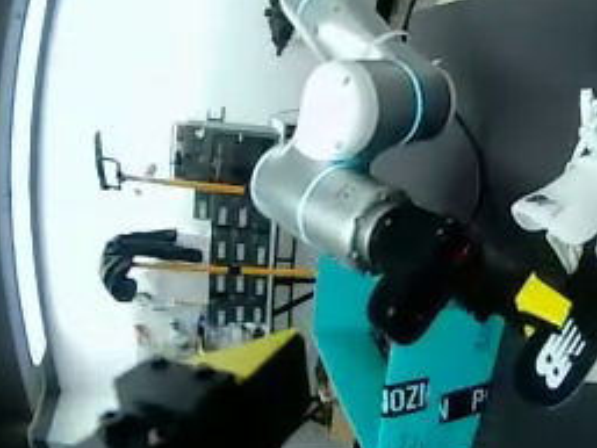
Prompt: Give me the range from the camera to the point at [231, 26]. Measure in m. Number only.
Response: 3.051

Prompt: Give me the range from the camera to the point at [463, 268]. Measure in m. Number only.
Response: 0.384

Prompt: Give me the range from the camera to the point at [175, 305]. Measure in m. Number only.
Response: 3.504

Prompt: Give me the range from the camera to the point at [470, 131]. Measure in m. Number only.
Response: 0.696

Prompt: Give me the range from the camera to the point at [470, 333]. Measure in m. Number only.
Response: 0.579

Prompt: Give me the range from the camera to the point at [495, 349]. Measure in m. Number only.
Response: 0.599

